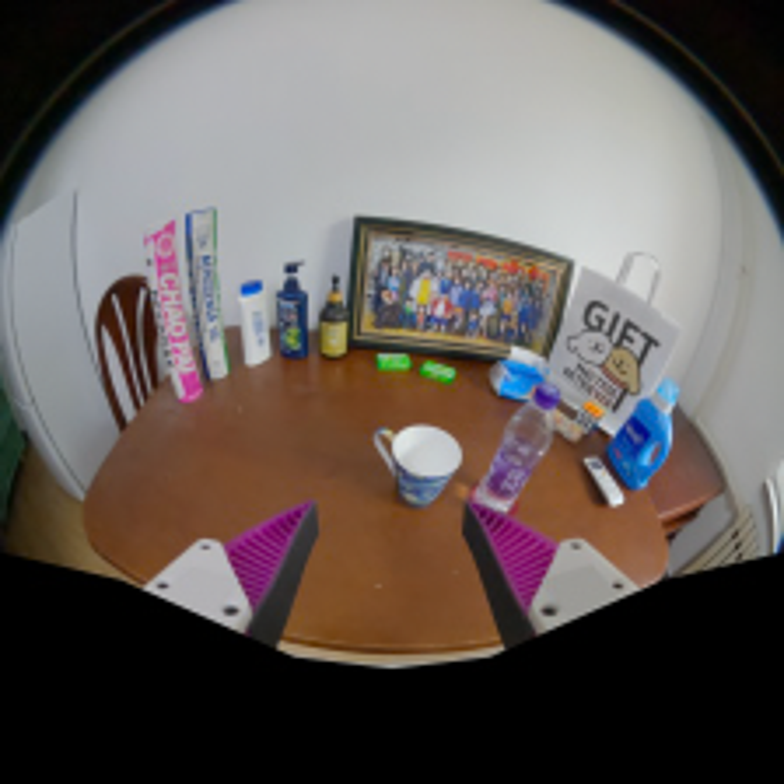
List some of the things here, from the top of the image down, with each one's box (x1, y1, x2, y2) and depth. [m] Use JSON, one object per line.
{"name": "framed group photo", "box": [350, 217, 574, 360], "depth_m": 0.744}
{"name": "pink box", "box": [144, 220, 203, 402], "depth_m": 0.373}
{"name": "white gift bag", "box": [550, 252, 679, 434], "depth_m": 0.590}
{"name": "dark blue pump bottle", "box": [276, 262, 308, 357], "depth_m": 0.643}
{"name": "brown bottle", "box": [318, 276, 350, 357], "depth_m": 0.692}
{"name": "white bottle", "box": [238, 280, 273, 368], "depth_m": 0.600}
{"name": "blue tissue pack", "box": [490, 350, 550, 399], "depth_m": 0.678}
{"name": "small green box", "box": [378, 354, 413, 371], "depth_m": 0.733}
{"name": "small green box", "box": [420, 360, 455, 385], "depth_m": 0.725}
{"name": "blue detergent bottle", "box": [609, 378, 679, 490], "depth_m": 0.472}
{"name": "clear plastic bottle", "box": [472, 382, 560, 514], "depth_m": 0.325}
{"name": "blue and white cup", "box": [374, 424, 462, 508], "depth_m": 0.445}
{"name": "white remote control", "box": [584, 455, 623, 508], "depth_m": 0.477}

